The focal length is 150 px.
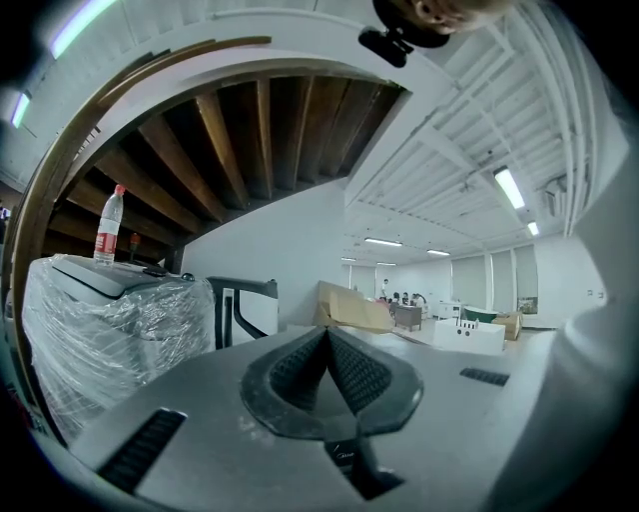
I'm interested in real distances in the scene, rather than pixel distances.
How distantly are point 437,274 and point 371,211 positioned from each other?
12.245ft

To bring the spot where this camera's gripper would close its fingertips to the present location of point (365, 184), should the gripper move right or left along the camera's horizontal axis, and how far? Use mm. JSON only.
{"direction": "right", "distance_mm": 529}

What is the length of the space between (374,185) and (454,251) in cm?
420.9

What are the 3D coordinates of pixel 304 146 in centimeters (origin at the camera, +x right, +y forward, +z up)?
(-14.7, 108.9, 88.9)

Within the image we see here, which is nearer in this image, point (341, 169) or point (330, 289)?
point (330, 289)

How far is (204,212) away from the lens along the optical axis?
1.080 m

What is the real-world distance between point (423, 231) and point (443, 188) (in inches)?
65.84

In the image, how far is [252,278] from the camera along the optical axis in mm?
1372

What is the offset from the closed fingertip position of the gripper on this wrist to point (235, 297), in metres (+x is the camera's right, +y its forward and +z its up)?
(-0.559, 0.753, -0.223)

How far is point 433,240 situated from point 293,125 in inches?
174.70

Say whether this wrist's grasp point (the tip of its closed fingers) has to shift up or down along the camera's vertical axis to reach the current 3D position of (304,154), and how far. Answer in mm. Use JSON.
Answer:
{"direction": "up", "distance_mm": 924}

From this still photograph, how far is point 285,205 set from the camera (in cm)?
151.4

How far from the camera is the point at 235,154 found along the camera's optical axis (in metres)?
0.829

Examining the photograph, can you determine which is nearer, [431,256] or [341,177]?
[341,177]

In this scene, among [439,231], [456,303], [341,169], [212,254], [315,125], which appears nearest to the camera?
[315,125]

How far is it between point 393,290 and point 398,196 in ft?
12.136

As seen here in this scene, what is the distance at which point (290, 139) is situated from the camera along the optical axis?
2.869 feet

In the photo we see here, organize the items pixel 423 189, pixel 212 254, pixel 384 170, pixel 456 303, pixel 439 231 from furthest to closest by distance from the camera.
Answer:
pixel 456 303 > pixel 439 231 > pixel 423 189 > pixel 384 170 > pixel 212 254

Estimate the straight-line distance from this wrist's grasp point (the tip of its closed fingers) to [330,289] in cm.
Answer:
127.7

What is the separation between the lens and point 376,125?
1057mm

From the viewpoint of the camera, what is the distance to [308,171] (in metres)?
1.401

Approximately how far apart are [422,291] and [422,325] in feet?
3.697

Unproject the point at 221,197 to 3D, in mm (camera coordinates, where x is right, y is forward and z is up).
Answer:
(-871, 1120, 489)

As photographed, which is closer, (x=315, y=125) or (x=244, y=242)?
(x=315, y=125)

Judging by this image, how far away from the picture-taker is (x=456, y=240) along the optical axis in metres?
3.469

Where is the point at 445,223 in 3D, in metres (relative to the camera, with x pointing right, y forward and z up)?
(2.750, 2.766, 0.678)

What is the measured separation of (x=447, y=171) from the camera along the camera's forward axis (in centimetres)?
144.0
